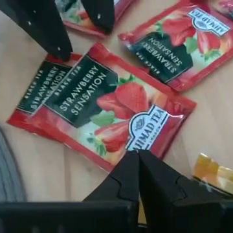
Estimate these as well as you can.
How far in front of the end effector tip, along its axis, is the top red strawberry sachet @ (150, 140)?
0.011 metres

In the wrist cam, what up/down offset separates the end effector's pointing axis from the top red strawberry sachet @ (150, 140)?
Up: 0.004 metres

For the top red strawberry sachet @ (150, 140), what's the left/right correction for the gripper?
Right: 0.009 metres

